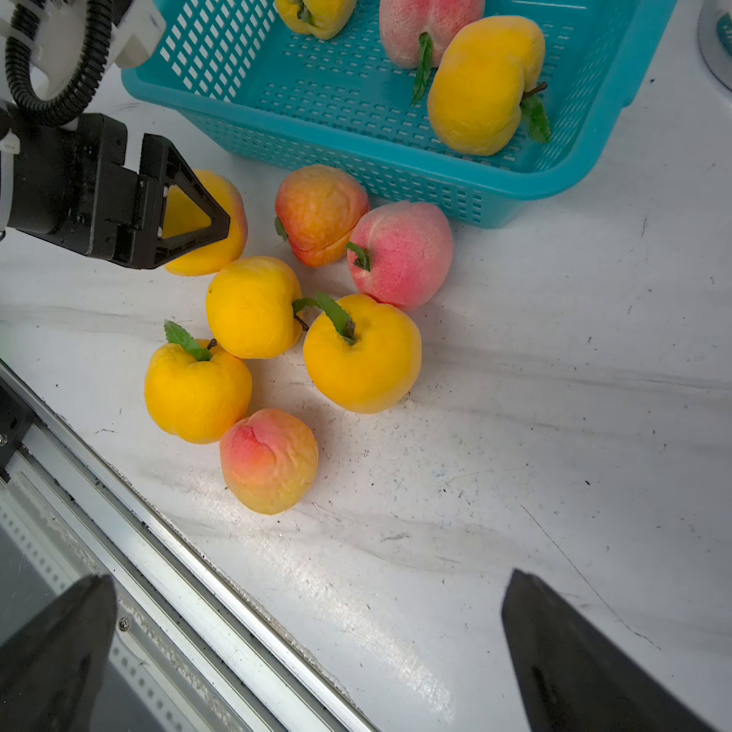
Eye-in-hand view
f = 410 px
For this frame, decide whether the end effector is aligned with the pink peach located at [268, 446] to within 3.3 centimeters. No.
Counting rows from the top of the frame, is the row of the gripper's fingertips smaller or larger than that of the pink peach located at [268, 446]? Larger.
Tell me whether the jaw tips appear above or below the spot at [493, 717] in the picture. Above.
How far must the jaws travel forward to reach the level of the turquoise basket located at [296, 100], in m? Roughly 0.412 meters.
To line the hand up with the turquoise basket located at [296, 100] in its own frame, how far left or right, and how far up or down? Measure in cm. 1.6 centimeters to the left, then 12.6 centimeters up.
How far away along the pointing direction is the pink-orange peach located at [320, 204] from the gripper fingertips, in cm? Roughly 25.6 centimeters.
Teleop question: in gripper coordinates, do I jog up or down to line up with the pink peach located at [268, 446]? Down.
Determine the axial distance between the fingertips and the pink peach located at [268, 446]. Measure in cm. Roughly 15.4 centimeters.
